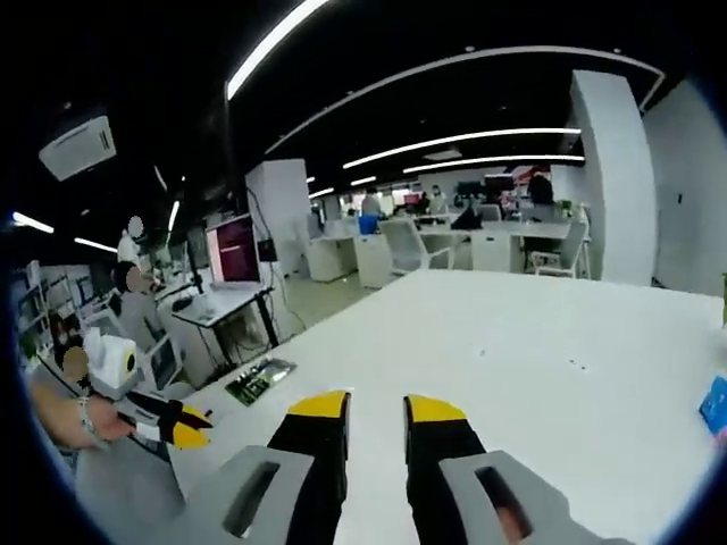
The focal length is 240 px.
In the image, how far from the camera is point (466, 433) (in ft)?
0.226

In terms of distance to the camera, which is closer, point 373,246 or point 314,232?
point 373,246

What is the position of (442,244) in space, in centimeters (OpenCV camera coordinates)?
(70.8, -44.4, 257.9)

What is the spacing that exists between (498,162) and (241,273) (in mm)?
5192

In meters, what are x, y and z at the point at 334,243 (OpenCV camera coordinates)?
(-0.675, -0.632, 3.613)

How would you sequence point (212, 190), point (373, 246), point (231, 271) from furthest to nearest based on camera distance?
point (373, 246)
point (231, 271)
point (212, 190)

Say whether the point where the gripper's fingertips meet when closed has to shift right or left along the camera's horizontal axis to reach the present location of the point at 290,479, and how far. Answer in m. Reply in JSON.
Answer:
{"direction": "left", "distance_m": 0.036}

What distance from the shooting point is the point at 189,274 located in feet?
3.794

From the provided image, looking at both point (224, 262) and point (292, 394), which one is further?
point (224, 262)

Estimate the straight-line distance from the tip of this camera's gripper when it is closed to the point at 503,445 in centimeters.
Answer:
26.1

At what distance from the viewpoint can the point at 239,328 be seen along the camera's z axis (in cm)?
192.0

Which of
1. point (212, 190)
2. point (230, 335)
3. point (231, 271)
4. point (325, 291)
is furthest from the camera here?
point (325, 291)

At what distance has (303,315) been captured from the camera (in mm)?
2629

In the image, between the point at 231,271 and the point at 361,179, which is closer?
the point at 231,271

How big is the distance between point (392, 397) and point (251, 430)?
0.262 metres

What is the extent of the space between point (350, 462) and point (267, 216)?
4.124 meters

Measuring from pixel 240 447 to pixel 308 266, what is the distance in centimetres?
390.9

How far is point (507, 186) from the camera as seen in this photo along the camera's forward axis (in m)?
3.832

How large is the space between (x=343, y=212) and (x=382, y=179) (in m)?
1.113

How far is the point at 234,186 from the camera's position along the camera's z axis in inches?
19.16

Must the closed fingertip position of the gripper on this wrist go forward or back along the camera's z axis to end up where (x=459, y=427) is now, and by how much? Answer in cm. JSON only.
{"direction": "back", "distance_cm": 5.4}

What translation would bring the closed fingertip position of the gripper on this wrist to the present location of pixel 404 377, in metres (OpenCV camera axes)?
(0.039, 0.123, 0.308)

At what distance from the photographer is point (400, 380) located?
0.430 metres

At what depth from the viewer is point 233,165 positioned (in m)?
0.472

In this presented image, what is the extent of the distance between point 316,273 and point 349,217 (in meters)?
1.054

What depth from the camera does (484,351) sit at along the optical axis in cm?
46.7

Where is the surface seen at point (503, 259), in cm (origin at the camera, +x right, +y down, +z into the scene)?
(119.2, -24.1, 206.5)
